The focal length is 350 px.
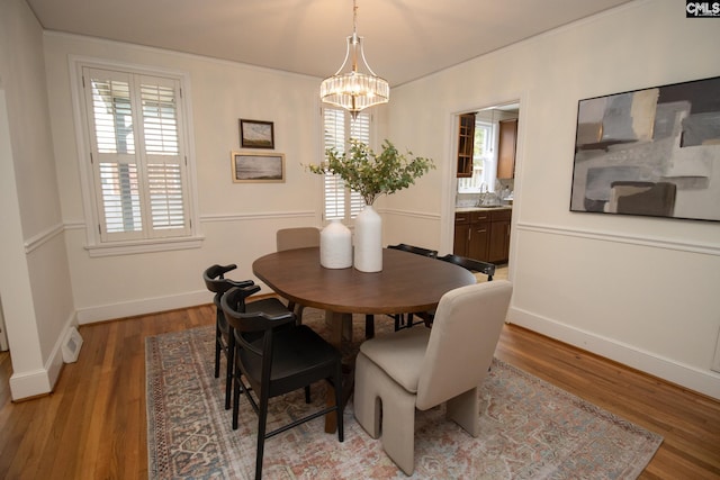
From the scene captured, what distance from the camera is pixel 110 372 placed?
8.24ft

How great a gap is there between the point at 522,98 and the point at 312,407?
3019 millimetres

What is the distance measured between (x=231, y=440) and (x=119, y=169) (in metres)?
2.74

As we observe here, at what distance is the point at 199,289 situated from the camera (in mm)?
3824

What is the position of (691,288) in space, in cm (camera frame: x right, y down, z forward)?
(215, 31, 228)

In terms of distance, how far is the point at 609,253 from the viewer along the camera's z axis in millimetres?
2650

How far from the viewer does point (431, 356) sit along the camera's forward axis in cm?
145

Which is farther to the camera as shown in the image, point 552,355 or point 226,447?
point 552,355

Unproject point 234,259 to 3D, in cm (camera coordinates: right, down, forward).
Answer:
(-142, 22, 399)

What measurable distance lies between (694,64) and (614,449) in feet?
7.58

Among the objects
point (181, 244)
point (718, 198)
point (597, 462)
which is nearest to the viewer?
point (597, 462)

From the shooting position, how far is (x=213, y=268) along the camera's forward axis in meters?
2.21

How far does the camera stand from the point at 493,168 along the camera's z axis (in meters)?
6.25

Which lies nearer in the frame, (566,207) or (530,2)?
(530,2)

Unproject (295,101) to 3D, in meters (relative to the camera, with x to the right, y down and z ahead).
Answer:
(-0.75, -1.61, 4.11)

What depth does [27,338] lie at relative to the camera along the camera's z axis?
7.07 feet

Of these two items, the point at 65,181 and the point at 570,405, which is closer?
the point at 570,405

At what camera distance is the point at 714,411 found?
210 centimetres

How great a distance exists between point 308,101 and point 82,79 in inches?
84.2

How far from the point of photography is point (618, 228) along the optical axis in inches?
102

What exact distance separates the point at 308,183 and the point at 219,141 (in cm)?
110

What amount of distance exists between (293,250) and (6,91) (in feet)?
6.41

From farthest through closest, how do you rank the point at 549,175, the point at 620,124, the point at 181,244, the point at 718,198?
the point at 181,244 > the point at 549,175 > the point at 620,124 > the point at 718,198
